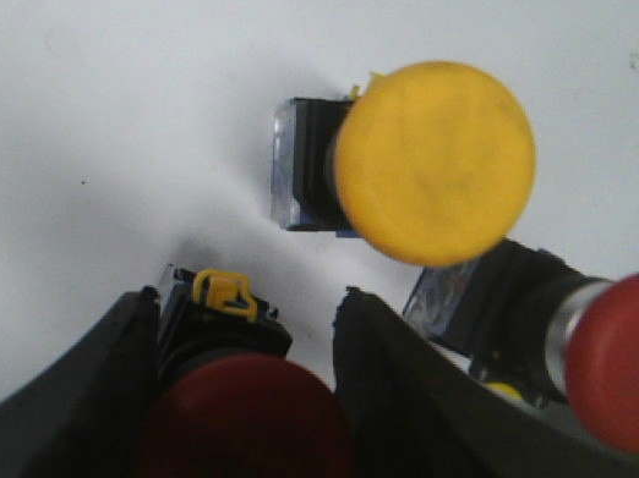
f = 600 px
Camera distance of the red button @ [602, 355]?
Somewhere near 11.7 centimetres.
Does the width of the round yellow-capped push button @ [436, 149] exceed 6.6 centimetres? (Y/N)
N
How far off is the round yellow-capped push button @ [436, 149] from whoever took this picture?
Estimated at 10.8 centimetres.
